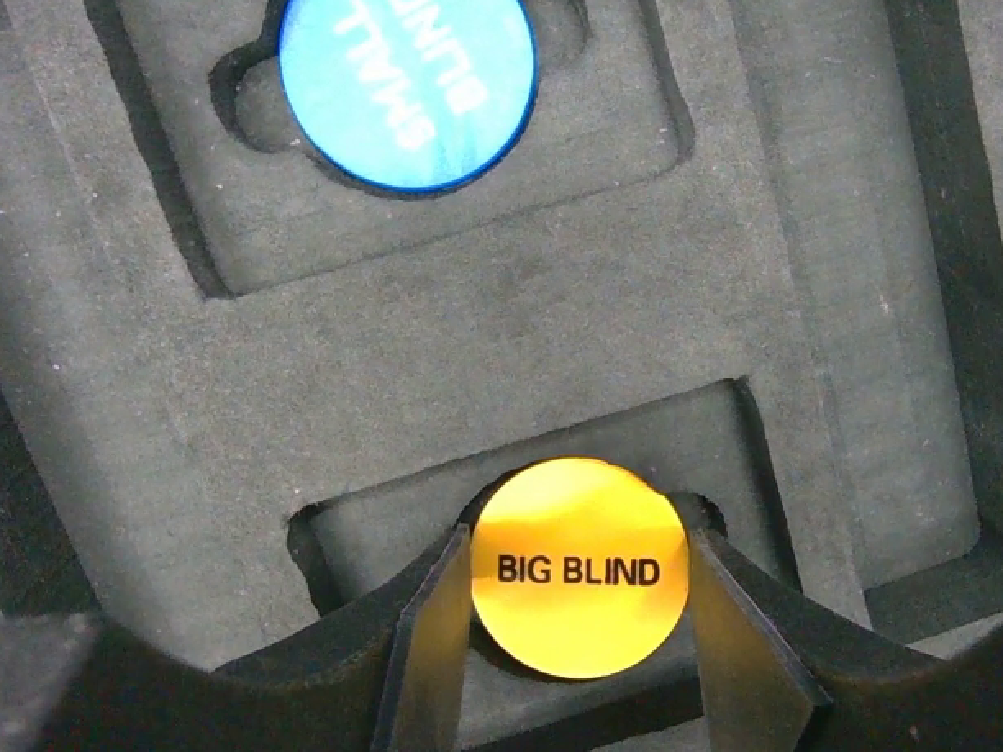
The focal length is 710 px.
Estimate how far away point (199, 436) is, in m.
0.127
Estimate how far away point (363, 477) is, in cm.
13.1
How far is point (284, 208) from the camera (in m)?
0.134
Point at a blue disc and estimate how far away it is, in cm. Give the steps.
Position in the image: (405, 43)
Edge pixels: (282, 78), (536, 78)
Apparent size = 536 - 282 = 254 px
True size: about 4.8 cm
Distance = focal length * true size / apparent size = 710 * 4.8 / 254 = 13.4 cm
